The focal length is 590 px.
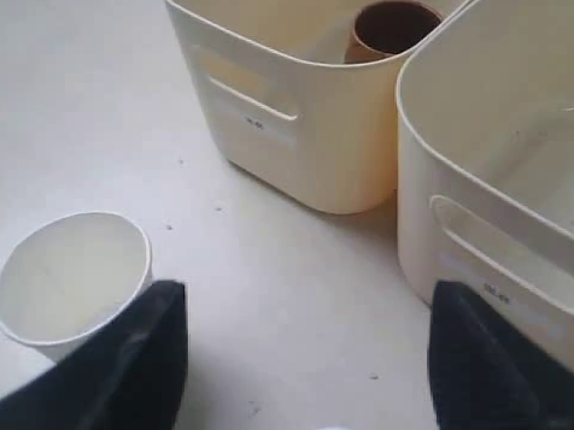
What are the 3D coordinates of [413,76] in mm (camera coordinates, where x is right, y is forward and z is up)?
(63, 290, 69)

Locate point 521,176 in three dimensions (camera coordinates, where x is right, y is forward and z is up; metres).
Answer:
(0.166, 0.415, 0.027)

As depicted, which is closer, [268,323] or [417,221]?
[417,221]

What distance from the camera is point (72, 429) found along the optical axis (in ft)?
0.234

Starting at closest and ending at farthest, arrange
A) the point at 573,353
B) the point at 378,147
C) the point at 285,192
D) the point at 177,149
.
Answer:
the point at 573,353
the point at 378,147
the point at 285,192
the point at 177,149

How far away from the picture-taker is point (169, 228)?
417mm

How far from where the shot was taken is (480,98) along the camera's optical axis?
1.218 ft

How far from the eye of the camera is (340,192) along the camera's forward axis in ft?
1.242

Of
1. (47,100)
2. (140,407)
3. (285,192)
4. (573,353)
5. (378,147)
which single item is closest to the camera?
(140,407)

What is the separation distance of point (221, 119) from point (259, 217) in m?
0.072

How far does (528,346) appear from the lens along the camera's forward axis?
92mm

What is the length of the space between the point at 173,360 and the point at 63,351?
0.634 ft

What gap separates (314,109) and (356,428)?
17.1cm

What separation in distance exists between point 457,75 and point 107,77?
1.048 ft

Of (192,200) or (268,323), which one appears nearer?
(268,323)

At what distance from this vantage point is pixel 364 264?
385 mm

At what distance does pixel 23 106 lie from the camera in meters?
0.504

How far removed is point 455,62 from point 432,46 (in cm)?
3.2

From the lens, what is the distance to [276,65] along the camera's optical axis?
0.303 meters

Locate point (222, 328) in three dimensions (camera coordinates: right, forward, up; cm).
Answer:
(-3.8, 36.7, -6.7)

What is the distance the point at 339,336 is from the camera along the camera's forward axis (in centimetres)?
35.7

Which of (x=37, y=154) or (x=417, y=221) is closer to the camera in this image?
(x=417, y=221)

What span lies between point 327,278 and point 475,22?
0.584 ft
